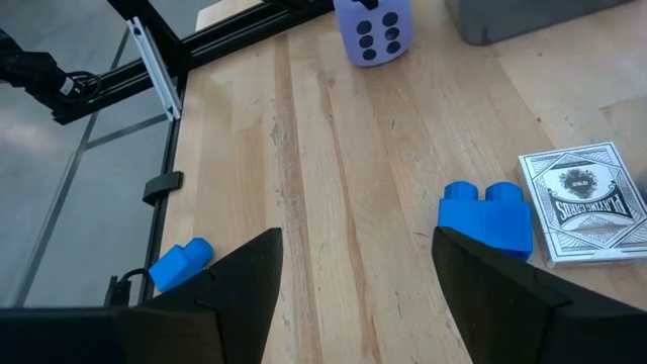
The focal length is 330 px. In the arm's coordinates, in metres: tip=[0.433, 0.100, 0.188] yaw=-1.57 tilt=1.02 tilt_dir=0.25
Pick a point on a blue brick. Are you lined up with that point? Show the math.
Blue brick: at (492, 218)
Spot straight below the gripper: (429, 336)
Offset right in the image: about 0.063 m
Offset up in the image: about 0.070 m
Image right, in the arm's axes = (cos(yaw), sin(yaw)) = (cos(-1.57), sin(-1.57)) = (0.001, -1.000)
Image up, in the arm's axes = (-sin(yaw), cos(yaw)) = (1.000, 0.001)
Move = offset right * image right + offset up * image up = 0.063 * (0.001, -1.000) + 0.070 * (1.000, 0.001) = (0.070, -0.063) m
Goal = tip + move = (0.433, 0.100) + (0.070, -0.063) = (0.503, 0.037) m
Distance to move = sqrt(0.070^2 + (-0.063)^2) = 0.094 m
Lined up (within 0.02 m)? 0.094 >= 0.02, so no
